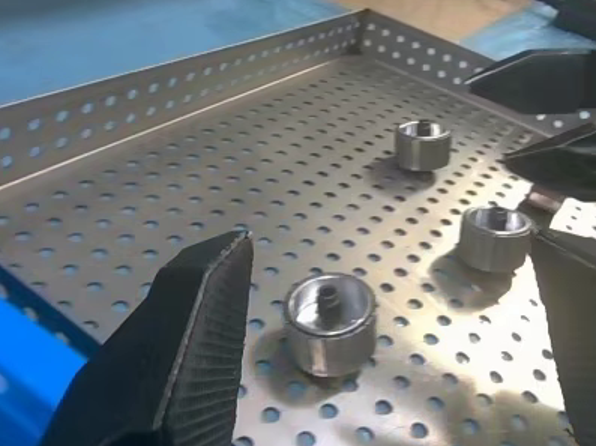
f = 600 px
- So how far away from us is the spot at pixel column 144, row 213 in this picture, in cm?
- 28.2 cm
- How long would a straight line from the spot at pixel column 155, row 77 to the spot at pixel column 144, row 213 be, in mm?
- 91 mm
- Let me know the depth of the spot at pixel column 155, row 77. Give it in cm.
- 32.9 cm
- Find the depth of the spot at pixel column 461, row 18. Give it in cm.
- 69.3 cm
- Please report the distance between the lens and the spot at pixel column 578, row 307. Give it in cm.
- 8.7 cm
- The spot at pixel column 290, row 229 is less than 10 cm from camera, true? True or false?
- false
